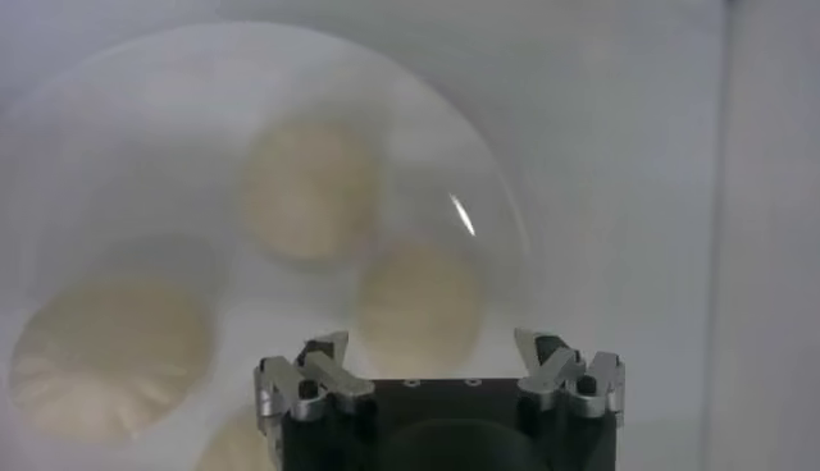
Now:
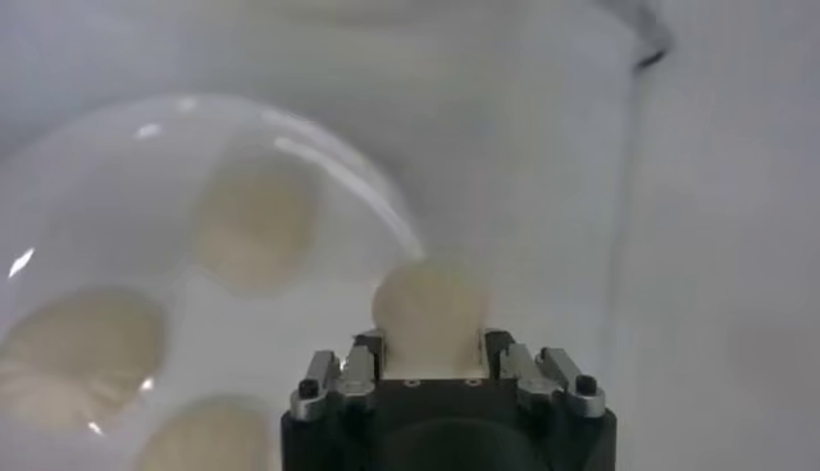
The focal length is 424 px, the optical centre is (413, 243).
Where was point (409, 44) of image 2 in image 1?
out of view
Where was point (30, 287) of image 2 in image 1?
[52, 265]
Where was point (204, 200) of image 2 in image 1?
[256, 156]
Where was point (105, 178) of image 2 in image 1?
[139, 130]
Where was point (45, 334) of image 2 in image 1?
[73, 323]
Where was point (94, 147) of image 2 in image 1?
[124, 92]
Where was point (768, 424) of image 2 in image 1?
out of view
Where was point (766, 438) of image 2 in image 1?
out of view
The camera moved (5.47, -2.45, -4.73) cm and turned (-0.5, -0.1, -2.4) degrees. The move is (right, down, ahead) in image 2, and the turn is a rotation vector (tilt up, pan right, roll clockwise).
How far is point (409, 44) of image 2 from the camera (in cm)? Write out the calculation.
In image 1: out of view, so can't triangulate
Estimated depth ≈ 32.1 cm
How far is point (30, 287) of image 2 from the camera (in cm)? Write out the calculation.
In image 1: (52, 265)
Lens distortion: small
Corrected for the turn = (52, 265) rotated by (0.5, 0.1, 2.4) degrees = (53, 246)
Disparity in y = 246 - 287 = -41 px
Pixels from centre = 246 - 243 = 3 px
Depth = (focal length * move down - pixels from centre * move ahead) / disparity = (424 * (-2.45) - 3 * (-4.73)) / (-41) = (-1038.8 - (-14.19)) / (-41) = -1024.61 / (-41) = 25.0 cm
